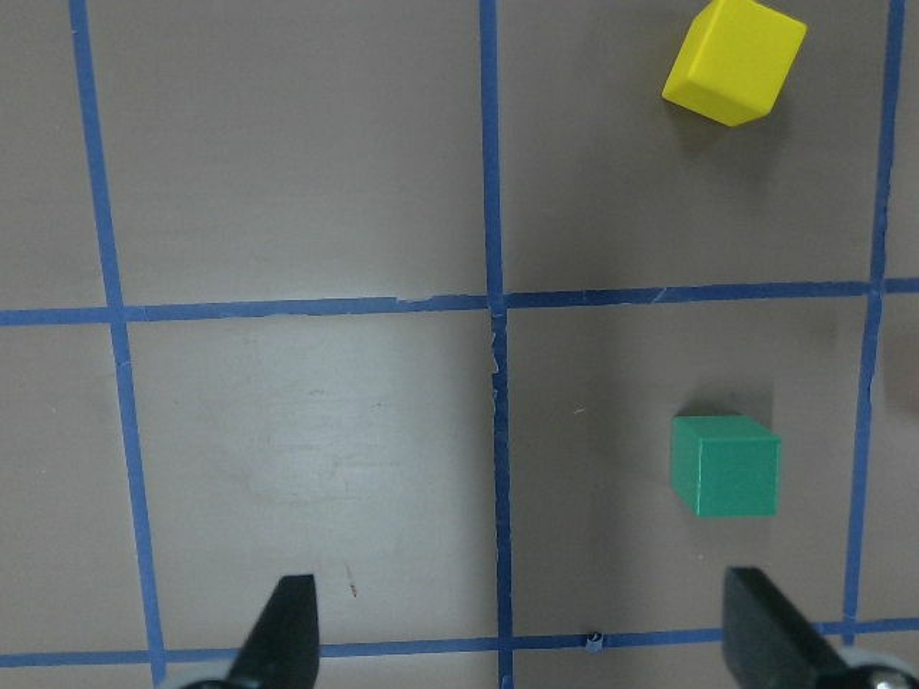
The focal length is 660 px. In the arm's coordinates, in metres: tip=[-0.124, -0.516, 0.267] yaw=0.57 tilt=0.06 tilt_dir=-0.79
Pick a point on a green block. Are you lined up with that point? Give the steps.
Green block: pixel (725, 458)
Spot straight below the gripper: (477, 364)
Offset right in the image ≈ 0.145 m
Offset up in the image ≈ -0.048 m
Image right, in the arm's axes = (cos(yaw), sin(yaw)) = (cos(0.57), sin(0.57)) = (0.842, 0.540)
Image up, in the arm's axes = (-sin(yaw), cos(yaw)) = (-0.540, 0.842)
Move = offset right · image right + offset up · image up = 0.145 · (0.842, 0.540) + (-0.048) · (-0.540, 0.842) = (0.148, 0.038) m
Target = tip + move = (-0.124, -0.516) + (0.148, 0.038) = (0.024, -0.478) m
Length of the move = √(0.148² + 0.038²) = 0.153 m
Lined up (within 0.02 m)? 0.153 ≥ 0.02, so no
